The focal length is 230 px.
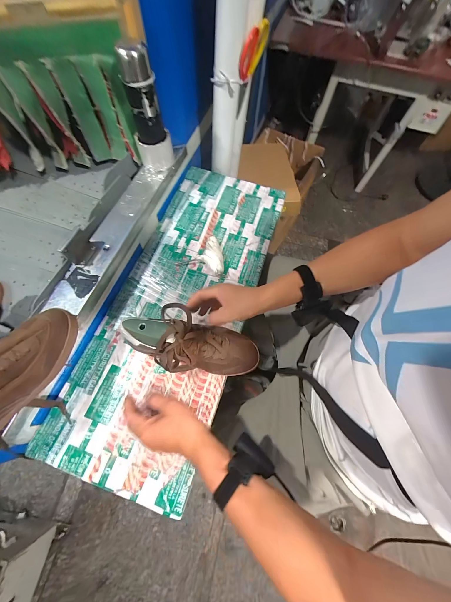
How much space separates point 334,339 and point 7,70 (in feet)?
2.687

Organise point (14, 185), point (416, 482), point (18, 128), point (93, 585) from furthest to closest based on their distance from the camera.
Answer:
point (93, 585), point (14, 185), point (18, 128), point (416, 482)

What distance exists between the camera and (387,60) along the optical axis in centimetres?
102.8

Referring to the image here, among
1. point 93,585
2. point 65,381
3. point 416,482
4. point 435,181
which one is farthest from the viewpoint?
point 435,181

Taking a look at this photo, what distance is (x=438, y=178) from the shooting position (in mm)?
1649

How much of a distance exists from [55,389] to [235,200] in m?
0.660

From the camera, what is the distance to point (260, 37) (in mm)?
523

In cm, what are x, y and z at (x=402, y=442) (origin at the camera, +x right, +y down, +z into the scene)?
(20.8, 16.7, 27.3)

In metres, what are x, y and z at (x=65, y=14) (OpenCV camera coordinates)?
(-0.305, -0.545, 0.443)

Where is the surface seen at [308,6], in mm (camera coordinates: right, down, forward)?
(435, -1539, 1218)

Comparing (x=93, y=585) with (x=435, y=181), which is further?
(x=435, y=181)

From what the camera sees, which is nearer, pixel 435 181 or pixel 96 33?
pixel 96 33

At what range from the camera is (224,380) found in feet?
1.663

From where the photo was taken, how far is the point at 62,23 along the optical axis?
0.455 m

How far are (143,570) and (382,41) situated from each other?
2378 mm

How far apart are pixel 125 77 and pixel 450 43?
62.98 inches

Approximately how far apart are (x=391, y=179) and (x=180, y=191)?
176.6 cm

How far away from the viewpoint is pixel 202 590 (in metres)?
0.866

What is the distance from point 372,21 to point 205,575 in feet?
8.335

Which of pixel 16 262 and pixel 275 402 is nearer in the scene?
pixel 275 402

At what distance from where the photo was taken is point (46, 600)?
2.772ft

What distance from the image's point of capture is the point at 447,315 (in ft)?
0.692

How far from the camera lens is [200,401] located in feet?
1.601
